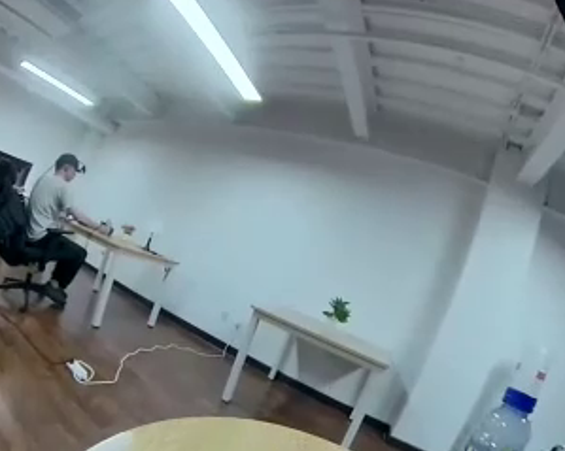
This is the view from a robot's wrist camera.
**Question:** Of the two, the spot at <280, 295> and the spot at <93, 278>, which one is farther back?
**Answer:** the spot at <93, 278>

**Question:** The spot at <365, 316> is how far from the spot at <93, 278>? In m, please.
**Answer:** 3.48 m

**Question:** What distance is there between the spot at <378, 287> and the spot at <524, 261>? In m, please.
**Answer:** 1.28 m

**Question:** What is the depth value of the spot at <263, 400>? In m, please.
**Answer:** 1.93 m

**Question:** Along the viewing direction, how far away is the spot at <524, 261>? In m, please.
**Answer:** 1.94 m

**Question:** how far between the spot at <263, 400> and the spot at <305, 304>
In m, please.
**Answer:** 1.00 m

